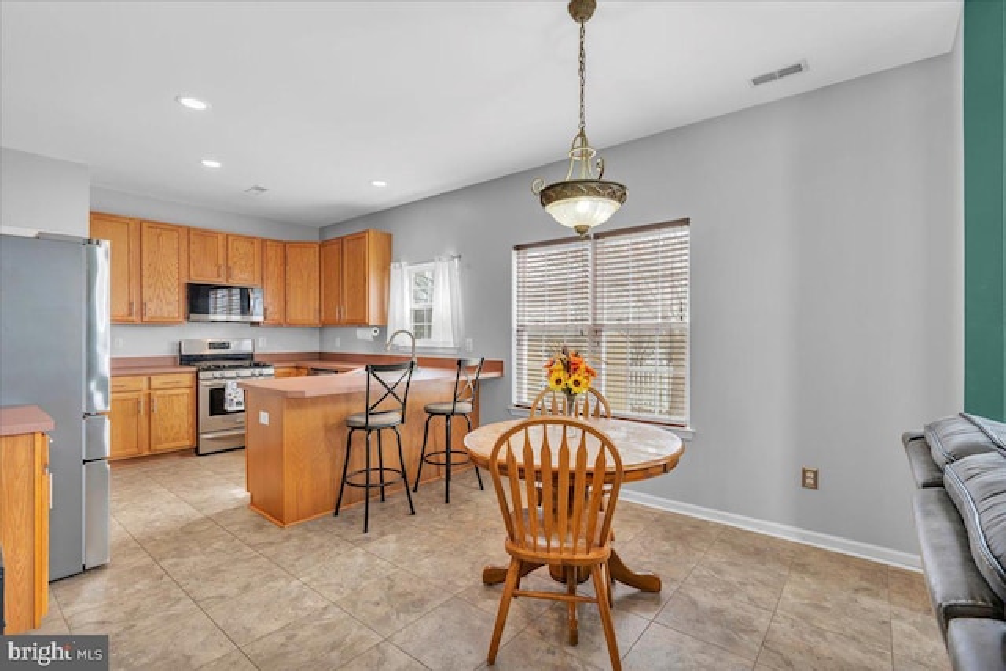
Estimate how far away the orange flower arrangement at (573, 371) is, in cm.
227.5
